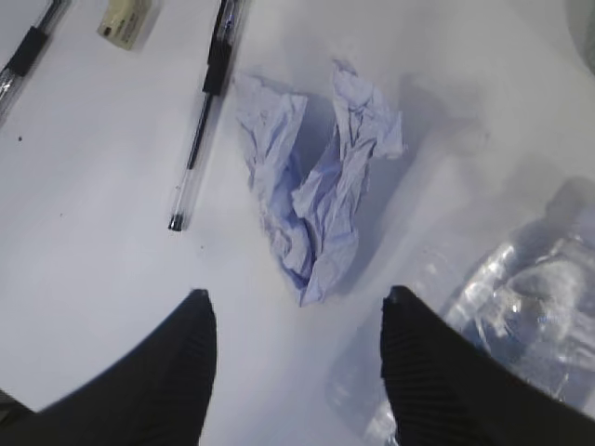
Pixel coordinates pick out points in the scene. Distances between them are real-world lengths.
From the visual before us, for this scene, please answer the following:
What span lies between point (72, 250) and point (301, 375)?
0.16 m

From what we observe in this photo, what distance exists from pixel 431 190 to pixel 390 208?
0.03 metres

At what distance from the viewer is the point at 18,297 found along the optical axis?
29.4 centimetres

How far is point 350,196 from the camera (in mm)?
224

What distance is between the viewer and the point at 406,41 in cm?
26.1

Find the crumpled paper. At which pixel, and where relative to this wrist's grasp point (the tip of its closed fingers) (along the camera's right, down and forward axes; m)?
(316,200), offset (0.010, -0.028, 0.103)

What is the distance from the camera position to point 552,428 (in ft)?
0.20

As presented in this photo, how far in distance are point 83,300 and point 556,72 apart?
0.31 metres

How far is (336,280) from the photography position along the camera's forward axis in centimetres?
23.3

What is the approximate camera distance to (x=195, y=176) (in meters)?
0.28

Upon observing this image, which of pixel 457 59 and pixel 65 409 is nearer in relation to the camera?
pixel 65 409

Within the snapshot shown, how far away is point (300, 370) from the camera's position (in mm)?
271

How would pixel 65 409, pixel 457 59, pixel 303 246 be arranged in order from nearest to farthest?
pixel 65 409 → pixel 303 246 → pixel 457 59

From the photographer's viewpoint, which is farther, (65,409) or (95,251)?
(95,251)

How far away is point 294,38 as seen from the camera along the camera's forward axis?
0.27 metres

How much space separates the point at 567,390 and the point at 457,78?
18.3cm

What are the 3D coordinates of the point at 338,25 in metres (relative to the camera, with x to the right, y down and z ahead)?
(0.023, -0.105, 0.266)

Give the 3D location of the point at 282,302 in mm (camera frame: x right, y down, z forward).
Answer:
(-10, 58, 272)
